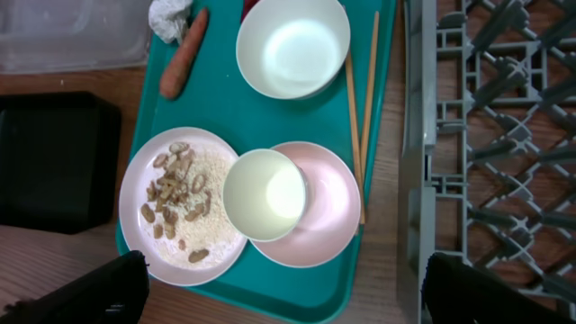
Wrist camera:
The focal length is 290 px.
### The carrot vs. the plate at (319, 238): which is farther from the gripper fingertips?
the carrot

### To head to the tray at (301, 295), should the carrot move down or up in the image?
down

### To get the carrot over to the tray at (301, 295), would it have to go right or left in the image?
right

